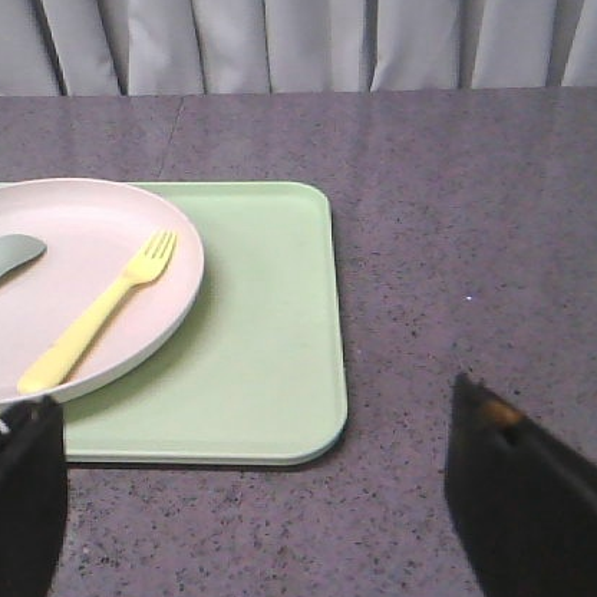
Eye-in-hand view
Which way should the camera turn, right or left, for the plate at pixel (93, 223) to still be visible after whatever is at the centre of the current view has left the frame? left
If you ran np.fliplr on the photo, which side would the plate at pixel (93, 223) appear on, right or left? right
